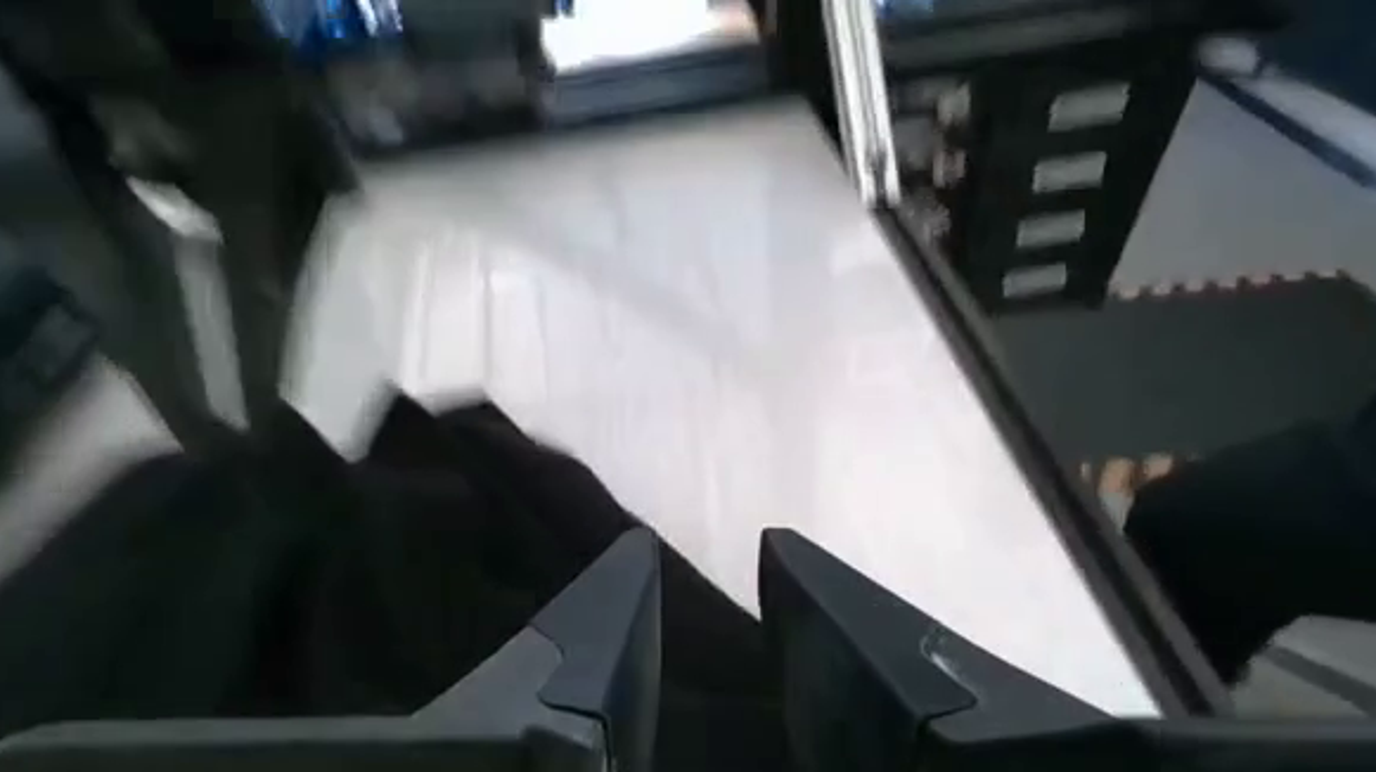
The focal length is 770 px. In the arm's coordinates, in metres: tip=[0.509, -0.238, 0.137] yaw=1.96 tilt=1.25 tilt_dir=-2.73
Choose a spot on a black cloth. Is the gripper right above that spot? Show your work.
Black cloth: at (280, 581)
Spot straight below the gripper: below the image
Error right in the image: about -0.133 m
Error up in the image: about 0.088 m
Image right, in the arm's axes = (cos(yaw), sin(yaw)) = (cos(1.96), sin(1.96)) = (-0.379, 0.925)
Image up, in the arm's axes = (-sin(yaw), cos(yaw)) = (-0.925, -0.379)
Move = error right * image right + error up * image up = -0.133 * (-0.379, 0.925) + 0.088 * (-0.925, -0.379) = (-0.031, -0.156) m
New position = tip + move = (0.509, -0.238) + (-0.031, -0.156) = (0.478, -0.394) m
Length of the move = sqrt((-0.031)^2 + (-0.156)^2) = 0.159 m
Lined up (within 0.02 m)? 0.159 >= 0.02, so no
